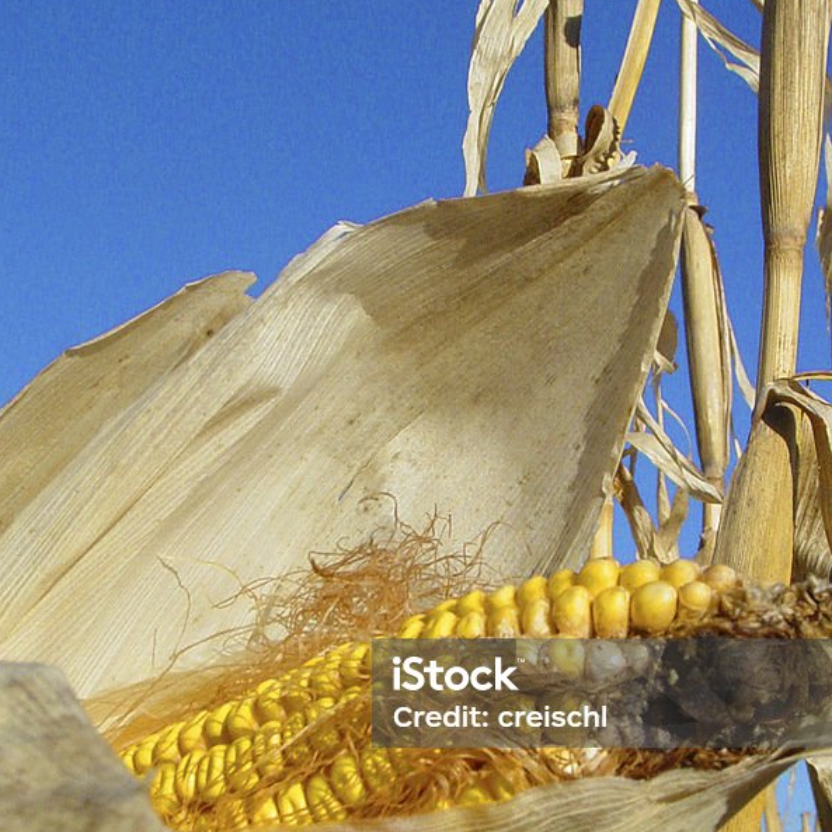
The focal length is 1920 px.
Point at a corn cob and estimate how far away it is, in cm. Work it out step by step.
Location: (329, 709)
Edge pixels: (156, 808), (733, 575)
Size in the image = sqrt((733 - 156)**2 + (808 - 575)**2) = 622 px
Real size ~ 13.5 cm
Depth = focal length * real size / size in the image = 1920 * 13.5 / 622 = 41.7 cm
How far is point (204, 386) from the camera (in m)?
0.50
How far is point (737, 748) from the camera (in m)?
0.37
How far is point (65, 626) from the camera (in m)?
0.51
